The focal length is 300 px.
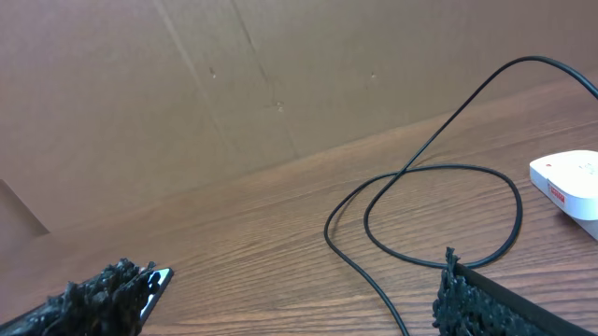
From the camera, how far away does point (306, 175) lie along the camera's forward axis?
57.4 cm

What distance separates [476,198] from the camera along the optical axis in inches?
13.82

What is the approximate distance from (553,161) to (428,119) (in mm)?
275

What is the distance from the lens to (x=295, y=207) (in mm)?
490

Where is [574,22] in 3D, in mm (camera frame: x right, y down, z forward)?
(446, -231, 485)

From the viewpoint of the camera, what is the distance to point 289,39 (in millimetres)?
559

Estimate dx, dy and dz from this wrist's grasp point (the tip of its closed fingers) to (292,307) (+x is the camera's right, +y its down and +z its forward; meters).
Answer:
(-0.003, 0.115, 0.225)

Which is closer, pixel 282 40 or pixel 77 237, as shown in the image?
pixel 282 40

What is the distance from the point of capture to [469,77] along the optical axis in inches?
21.38

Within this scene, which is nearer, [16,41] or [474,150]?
[474,150]

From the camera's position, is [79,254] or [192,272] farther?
[79,254]

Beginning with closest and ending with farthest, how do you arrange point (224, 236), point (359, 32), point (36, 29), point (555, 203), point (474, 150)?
point (555, 203), point (474, 150), point (224, 236), point (359, 32), point (36, 29)

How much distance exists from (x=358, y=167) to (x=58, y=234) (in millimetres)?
884

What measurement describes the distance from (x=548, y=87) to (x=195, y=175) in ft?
2.35

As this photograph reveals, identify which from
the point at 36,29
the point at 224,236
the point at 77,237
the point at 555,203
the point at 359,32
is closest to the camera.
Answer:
the point at 555,203

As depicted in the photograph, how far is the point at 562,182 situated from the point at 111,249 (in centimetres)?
73.5

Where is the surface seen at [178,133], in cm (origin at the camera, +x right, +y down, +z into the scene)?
(-26.5, -7.4, 68.4)

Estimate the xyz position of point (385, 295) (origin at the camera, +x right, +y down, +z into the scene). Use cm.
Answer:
(8.3, 12.0, 28.1)

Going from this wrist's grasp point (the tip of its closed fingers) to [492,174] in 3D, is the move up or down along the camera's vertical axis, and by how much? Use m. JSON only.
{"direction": "up", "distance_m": 0.025}

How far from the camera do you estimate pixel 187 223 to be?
0.60m

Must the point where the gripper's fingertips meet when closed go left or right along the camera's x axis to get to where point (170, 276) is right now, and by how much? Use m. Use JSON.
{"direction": "left", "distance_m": 0.189}

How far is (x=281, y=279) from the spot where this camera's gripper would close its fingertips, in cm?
28.6

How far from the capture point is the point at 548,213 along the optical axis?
29.6 centimetres

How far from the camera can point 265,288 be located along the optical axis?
0.36 meters

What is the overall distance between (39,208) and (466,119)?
1.11m

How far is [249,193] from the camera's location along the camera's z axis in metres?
0.60

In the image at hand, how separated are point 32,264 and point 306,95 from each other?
0.78 m
